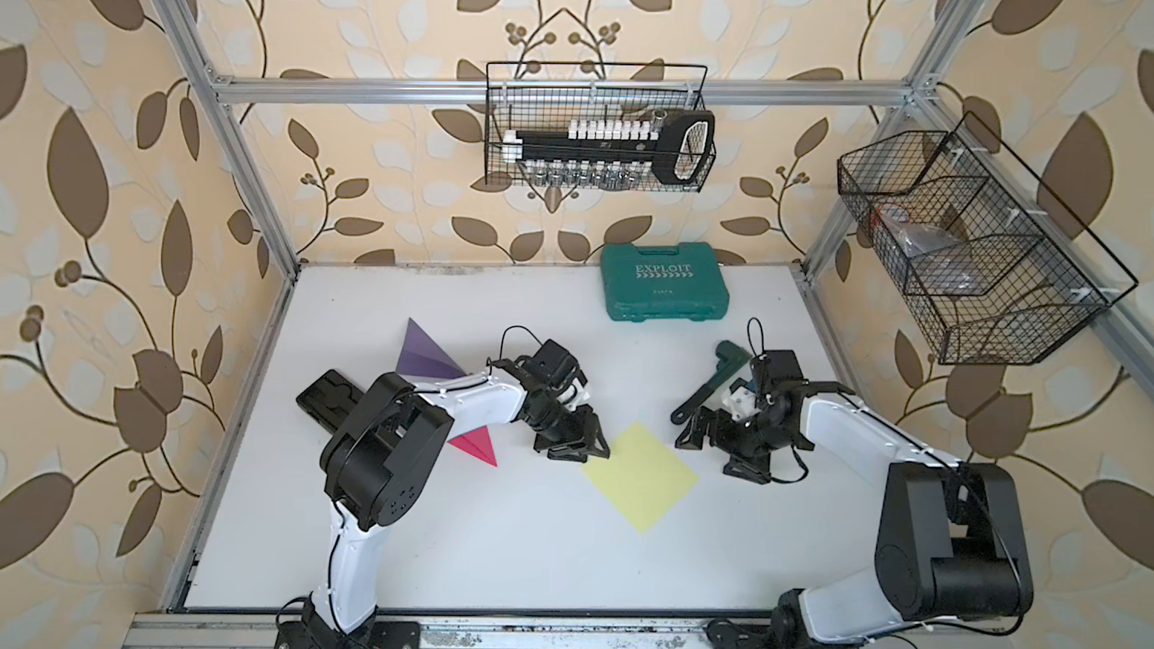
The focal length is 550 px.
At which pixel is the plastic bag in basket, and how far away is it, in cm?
(939, 262), 71.4 cm
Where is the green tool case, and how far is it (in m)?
(684, 282), 1.143 m
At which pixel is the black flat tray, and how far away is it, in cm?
(330, 391), 100.8 cm
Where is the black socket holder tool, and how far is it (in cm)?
(677, 147), 86.1 cm
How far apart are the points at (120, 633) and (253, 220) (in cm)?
74.3
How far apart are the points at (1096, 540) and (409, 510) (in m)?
0.801
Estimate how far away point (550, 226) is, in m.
1.192
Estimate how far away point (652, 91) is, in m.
0.925
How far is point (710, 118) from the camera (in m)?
0.825
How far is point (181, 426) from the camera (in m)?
0.891
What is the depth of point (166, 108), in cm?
86.3
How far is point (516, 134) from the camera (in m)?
0.845
